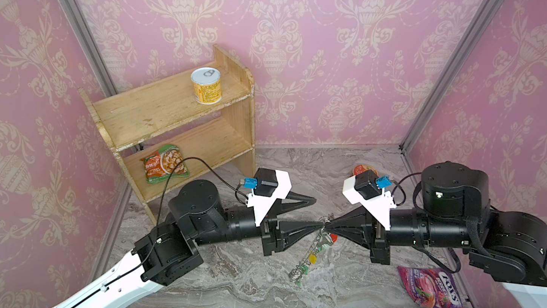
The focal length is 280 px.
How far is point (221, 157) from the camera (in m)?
0.91
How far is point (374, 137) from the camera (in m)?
1.24
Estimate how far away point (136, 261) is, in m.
0.42
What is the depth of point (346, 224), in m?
0.46
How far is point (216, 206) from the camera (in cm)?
38.8
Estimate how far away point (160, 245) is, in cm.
42.3
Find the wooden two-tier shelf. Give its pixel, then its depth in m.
(168, 134), 0.689 m
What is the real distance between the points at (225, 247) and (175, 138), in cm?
41.2
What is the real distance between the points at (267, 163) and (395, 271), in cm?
61.0
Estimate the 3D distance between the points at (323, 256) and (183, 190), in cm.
65.5
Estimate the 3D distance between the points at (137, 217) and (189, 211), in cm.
73.5
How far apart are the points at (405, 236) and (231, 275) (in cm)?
59.3
